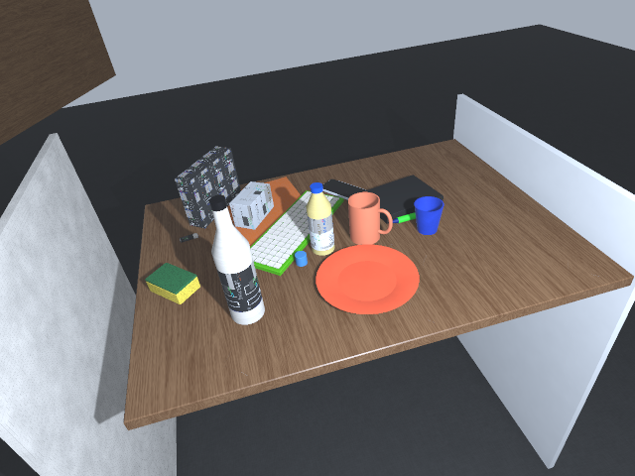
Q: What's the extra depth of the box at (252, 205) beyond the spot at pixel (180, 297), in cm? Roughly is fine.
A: 19 centimeters more distance.
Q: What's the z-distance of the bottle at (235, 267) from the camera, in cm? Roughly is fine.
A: About 86 centimeters.
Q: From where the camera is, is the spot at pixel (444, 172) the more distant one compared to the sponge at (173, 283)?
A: yes
